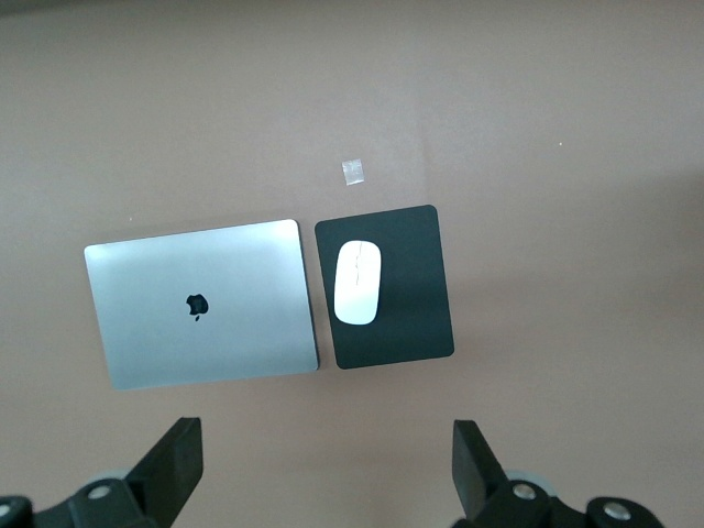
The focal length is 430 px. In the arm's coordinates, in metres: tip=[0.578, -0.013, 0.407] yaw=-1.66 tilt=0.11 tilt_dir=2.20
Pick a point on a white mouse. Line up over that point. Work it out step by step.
White mouse: at (358, 274)
Going straight down, the gripper lands at: (372, 267)
Gap right in the image ≈ -0.017 m
Gap up in the image ≈ -0.008 m
Image right, in the arm's axes = (cos(yaw), sin(yaw)) = (cos(-1.66), sin(-1.66)) = (-0.089, -0.996)
Image up, in the arm's axes = (-sin(yaw), cos(yaw)) = (0.996, -0.089)
Move = gap right × image right + gap up × image up = -0.017 × (-0.089, -0.996) + (-0.008) × (0.996, -0.089) = (-0.006, 0.018) m
New position = tip + move = (0.578, -0.013) + (-0.006, 0.018) = (0.572, 0.005) m
Distance to move = √((-0.006)² + 0.018²) = 0.019 m
Lined up before moving (within 0.02 m)? 0.019 < 0.02, so yes
